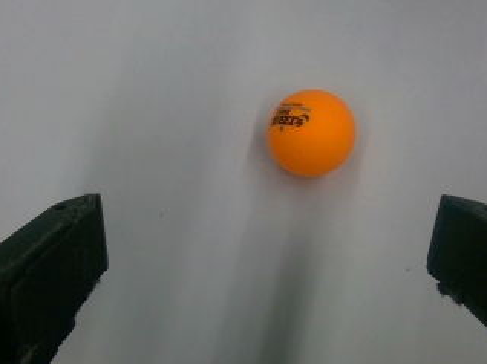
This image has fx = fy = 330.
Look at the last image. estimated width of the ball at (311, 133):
39 mm.
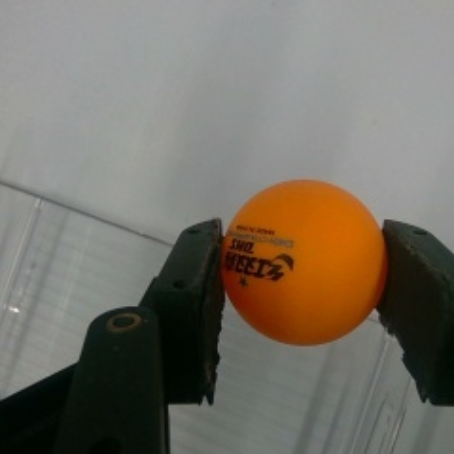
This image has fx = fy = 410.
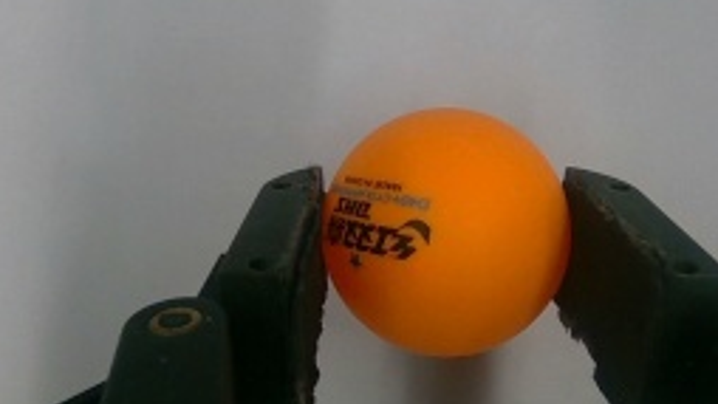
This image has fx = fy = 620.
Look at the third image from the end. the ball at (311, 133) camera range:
140 mm.
